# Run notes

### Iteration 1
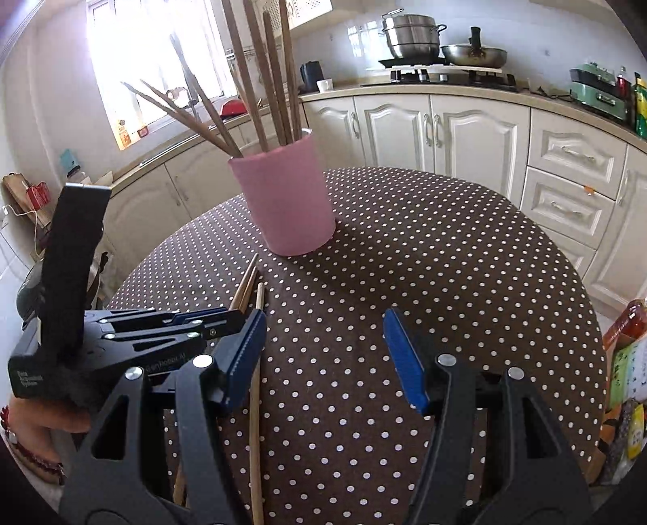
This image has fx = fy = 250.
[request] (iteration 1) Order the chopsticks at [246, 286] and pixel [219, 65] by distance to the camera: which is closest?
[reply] The chopsticks at [246, 286] sits closer.

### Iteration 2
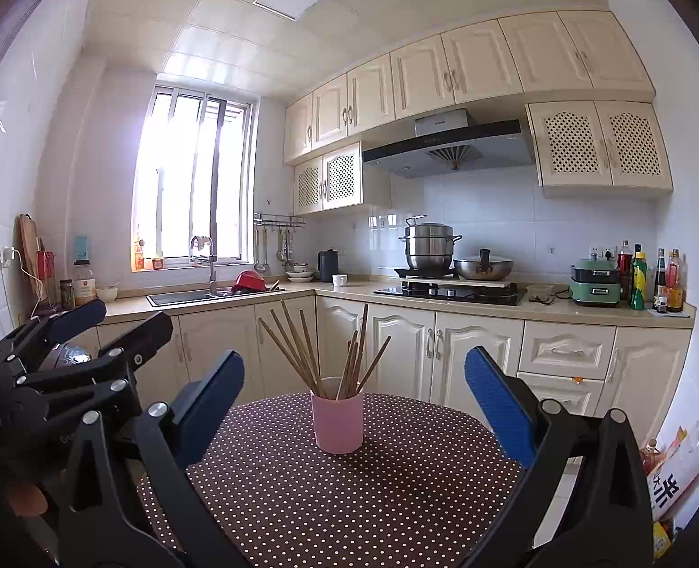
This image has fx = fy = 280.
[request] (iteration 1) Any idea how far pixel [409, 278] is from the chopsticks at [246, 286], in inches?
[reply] 5.7 inches or so.
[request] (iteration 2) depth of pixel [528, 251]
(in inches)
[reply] That's 50.4 inches.
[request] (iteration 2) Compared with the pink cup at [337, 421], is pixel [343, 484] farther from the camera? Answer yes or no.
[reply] no
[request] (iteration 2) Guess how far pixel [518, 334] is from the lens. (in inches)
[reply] Depth: 36.3 inches.
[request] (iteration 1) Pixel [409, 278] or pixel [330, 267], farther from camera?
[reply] I'd go with pixel [330, 267].
